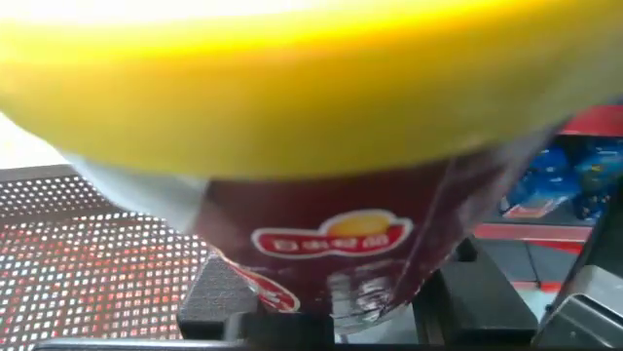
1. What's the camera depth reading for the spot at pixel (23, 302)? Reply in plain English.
The spot at pixel (23, 302) sits about 367 mm away.
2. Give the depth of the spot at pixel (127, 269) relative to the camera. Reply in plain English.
Around 392 mm.
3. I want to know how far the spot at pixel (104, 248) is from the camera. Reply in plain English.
402 mm.
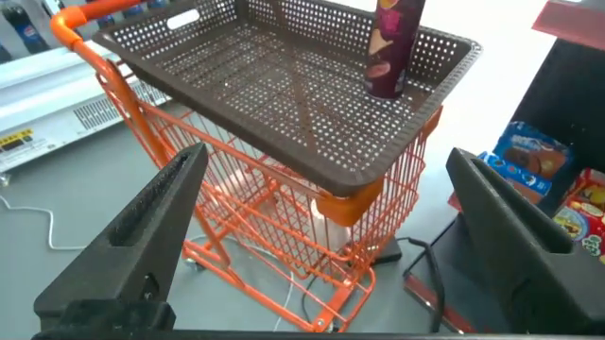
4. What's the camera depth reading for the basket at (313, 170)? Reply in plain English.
The basket at (313, 170) sits about 312 mm away.
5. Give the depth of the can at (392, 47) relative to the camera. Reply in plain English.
Around 416 mm.
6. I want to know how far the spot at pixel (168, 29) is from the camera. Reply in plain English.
589 mm.
